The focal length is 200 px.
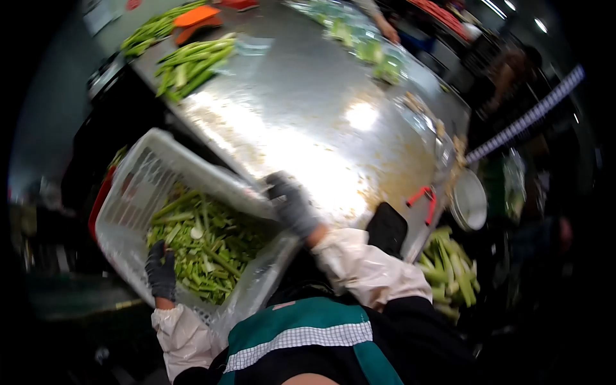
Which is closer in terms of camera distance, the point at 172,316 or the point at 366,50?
the point at 172,316

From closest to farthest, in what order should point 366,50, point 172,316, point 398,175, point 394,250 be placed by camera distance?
point 172,316 < point 394,250 < point 398,175 < point 366,50

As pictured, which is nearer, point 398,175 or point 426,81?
point 398,175

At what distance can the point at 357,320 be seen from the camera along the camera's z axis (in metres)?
0.224

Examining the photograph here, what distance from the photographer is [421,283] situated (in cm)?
27.6

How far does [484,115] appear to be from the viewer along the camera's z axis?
3.377ft

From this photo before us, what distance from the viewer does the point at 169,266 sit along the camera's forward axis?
31.2 cm

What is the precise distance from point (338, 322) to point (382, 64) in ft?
3.095

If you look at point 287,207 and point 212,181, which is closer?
point 287,207

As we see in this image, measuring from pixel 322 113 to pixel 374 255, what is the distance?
48.3 centimetres

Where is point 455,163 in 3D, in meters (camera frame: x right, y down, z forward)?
(0.580, -0.120, 0.608)

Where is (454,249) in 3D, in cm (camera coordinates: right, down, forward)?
(61.7, 23.5, 64.0)

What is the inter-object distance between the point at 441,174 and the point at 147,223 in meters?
1.195

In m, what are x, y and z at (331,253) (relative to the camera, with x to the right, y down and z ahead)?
(0.039, 0.096, 0.310)

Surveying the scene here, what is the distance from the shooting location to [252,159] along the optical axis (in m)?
0.552

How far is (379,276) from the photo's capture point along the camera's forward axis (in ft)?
0.990

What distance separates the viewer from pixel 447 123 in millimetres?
718

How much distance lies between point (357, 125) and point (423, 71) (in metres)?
0.612

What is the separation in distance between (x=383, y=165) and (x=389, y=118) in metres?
0.201

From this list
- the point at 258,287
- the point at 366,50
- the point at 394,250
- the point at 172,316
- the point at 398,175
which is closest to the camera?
the point at 172,316

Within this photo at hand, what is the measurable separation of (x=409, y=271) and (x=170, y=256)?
463 mm

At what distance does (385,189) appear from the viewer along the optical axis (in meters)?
0.581

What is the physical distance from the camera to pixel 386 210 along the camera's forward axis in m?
0.527
